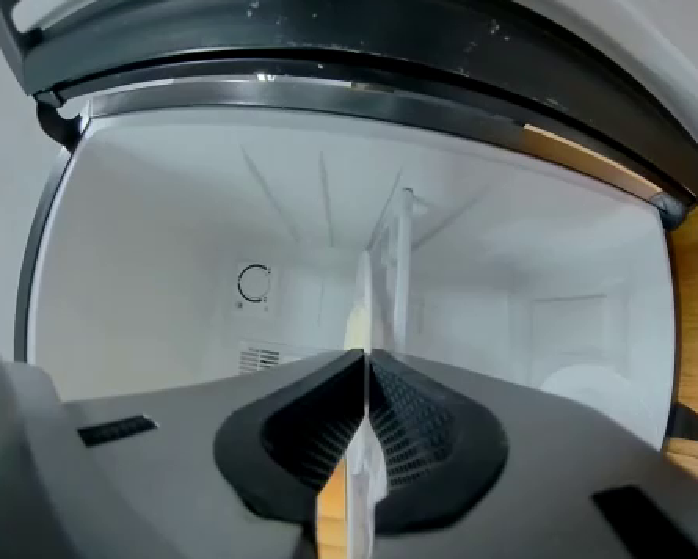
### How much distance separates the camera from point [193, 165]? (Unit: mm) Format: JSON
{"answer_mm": 114}

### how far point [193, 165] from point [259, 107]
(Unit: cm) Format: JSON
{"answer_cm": 6.3}

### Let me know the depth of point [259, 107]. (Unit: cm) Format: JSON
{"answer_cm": 8.0}

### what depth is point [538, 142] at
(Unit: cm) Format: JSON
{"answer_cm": 7.4}

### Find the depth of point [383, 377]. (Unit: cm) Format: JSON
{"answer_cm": 9.9}

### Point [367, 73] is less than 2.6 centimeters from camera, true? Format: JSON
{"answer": false}

